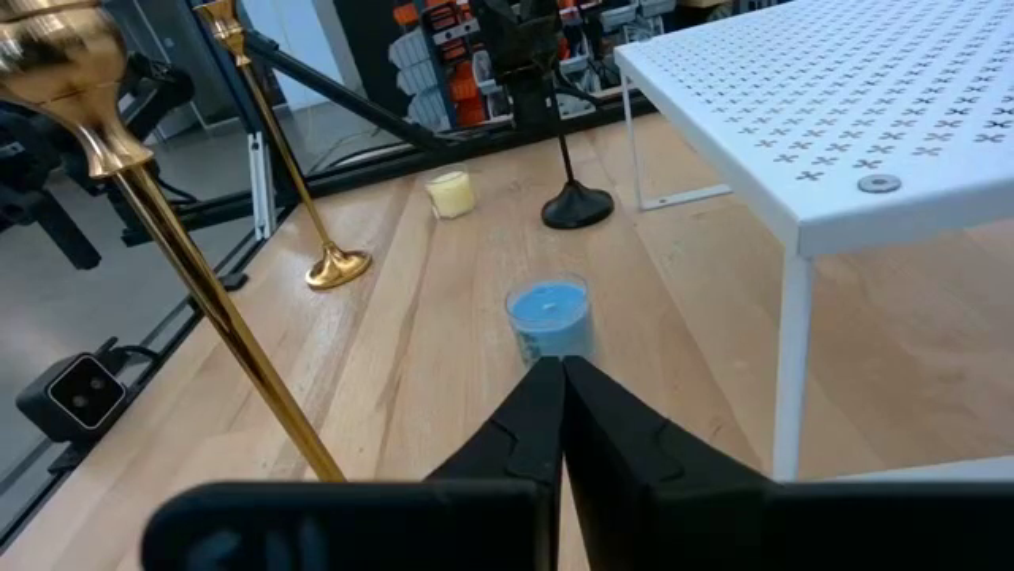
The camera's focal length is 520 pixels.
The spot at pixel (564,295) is 37 millimeters above the table.
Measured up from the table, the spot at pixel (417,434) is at 0 millimeters.
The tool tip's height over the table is 136 millimeters.
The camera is 210 millimeters above the table.
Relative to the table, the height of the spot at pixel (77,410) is 28 millimeters.
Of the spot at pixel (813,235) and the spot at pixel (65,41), the spot at pixel (813,235) is lower.
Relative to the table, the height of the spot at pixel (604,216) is 0 millimeters.
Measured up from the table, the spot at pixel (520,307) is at 36 millimeters.
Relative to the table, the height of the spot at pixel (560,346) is 23 millimeters.
